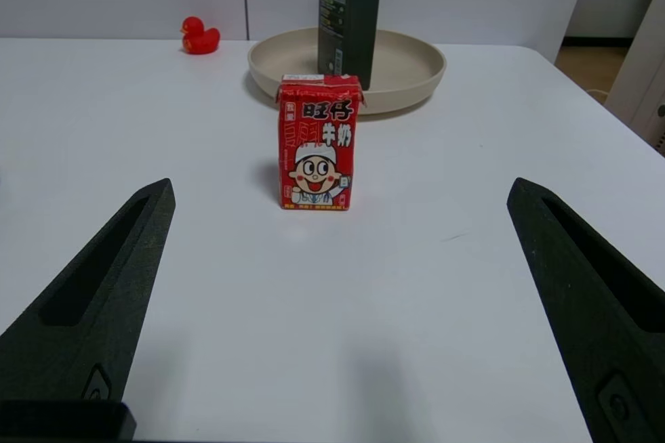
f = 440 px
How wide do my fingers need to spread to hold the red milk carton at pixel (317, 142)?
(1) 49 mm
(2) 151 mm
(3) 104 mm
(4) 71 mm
1
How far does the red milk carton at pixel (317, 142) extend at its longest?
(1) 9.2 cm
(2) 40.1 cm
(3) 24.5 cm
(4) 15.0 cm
1
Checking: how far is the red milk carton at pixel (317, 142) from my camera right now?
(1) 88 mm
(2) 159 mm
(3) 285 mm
3
